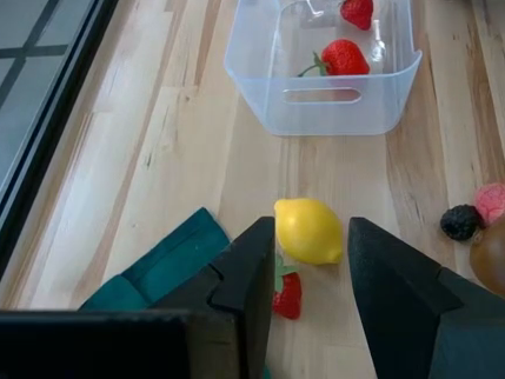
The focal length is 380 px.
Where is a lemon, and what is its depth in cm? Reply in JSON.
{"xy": [309, 225], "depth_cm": 26.1}
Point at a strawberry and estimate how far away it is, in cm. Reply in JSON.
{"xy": [356, 10], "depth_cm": 36.5}
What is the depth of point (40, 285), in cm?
31.1
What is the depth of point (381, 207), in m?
0.291
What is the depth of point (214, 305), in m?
0.059
